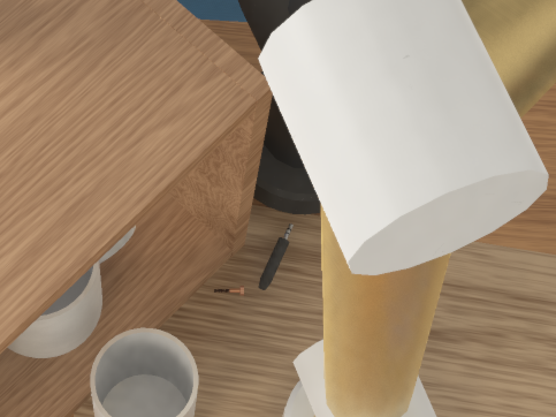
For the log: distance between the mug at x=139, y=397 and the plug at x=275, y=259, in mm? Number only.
141
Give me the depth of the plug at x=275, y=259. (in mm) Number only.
1053
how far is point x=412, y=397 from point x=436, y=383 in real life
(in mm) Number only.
150
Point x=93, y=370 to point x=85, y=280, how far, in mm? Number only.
127
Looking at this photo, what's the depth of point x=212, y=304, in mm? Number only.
1045
